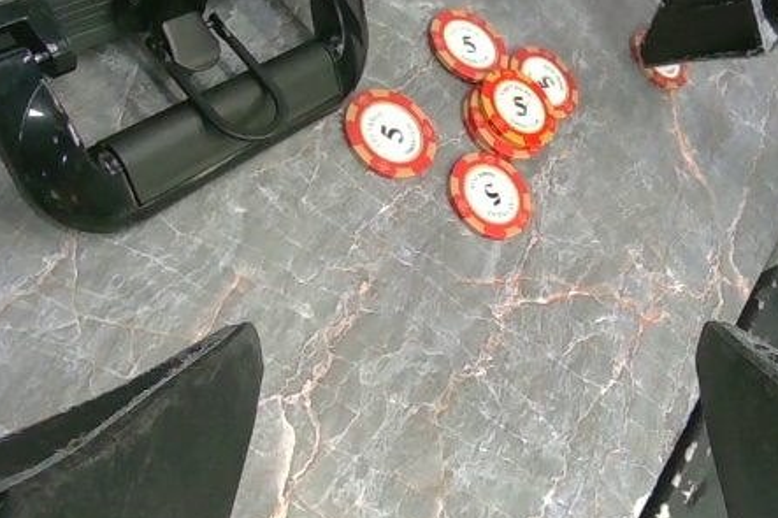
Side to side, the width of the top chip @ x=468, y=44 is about 3.4 centimeters.
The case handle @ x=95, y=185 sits 21.6 centimeters from the camera.
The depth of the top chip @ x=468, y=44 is 34.6 centimeters.
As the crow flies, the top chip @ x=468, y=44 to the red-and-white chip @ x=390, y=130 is 6.7 centimeters.
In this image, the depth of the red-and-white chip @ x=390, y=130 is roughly 30.6 centimeters.
